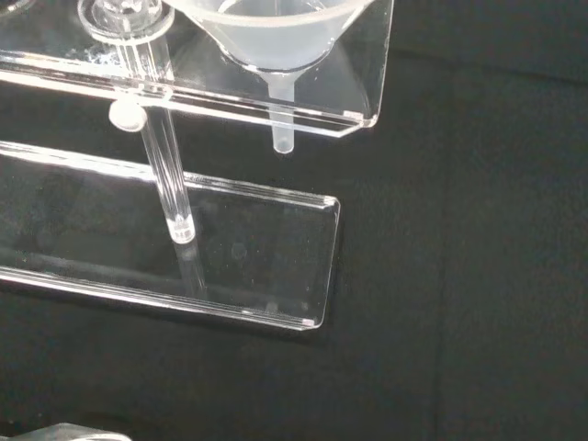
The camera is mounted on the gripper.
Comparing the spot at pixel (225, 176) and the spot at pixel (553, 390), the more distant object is the spot at pixel (225, 176).
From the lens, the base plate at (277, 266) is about 0.364 metres away.
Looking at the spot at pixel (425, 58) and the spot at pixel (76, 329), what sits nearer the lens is the spot at pixel (76, 329).
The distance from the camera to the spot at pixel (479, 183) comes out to 0.410 metres.
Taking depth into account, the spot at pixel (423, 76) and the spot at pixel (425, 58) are 0.022 metres apart.
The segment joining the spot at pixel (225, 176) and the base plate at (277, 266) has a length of 0.079 metres.
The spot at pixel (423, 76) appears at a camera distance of 0.460 metres.
